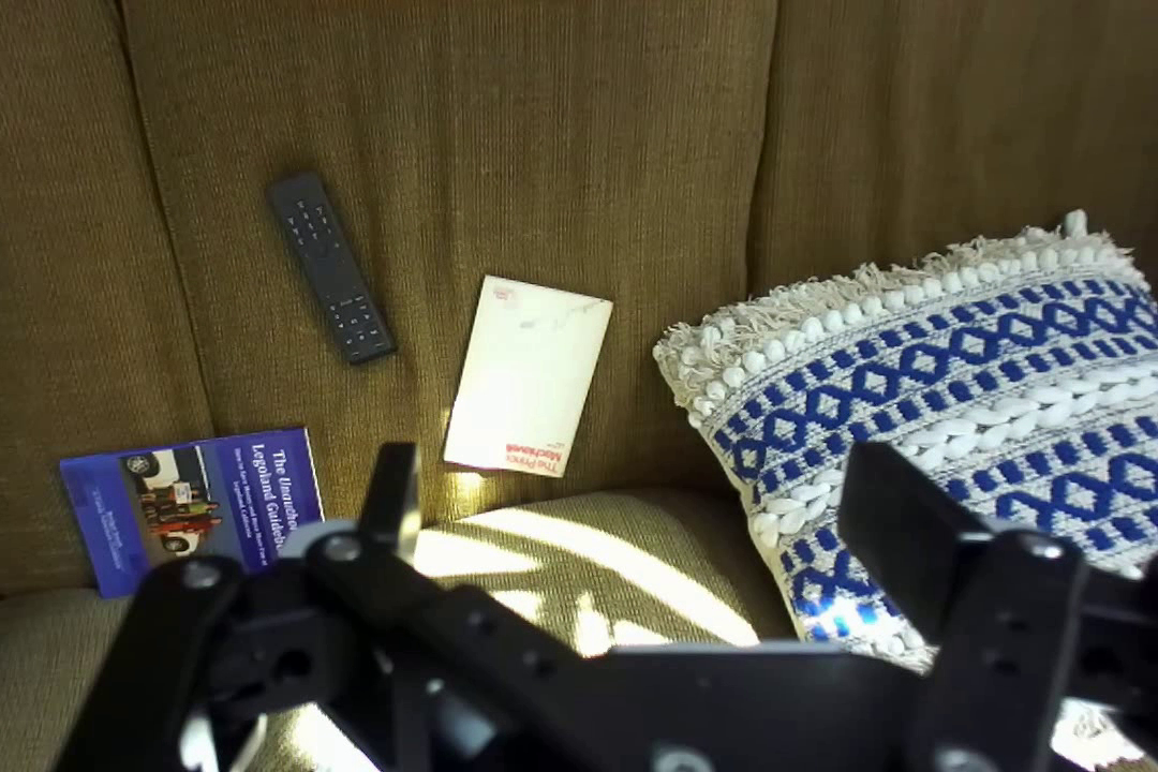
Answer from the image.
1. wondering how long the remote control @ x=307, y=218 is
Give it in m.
0.173 meters
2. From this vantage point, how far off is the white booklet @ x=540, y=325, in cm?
74.0 centimeters
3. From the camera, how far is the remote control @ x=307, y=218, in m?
0.673 meters
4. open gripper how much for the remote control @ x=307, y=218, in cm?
4.6 centimeters
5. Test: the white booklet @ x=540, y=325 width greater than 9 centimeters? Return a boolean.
True
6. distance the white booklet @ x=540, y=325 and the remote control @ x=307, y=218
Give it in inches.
9.2 inches
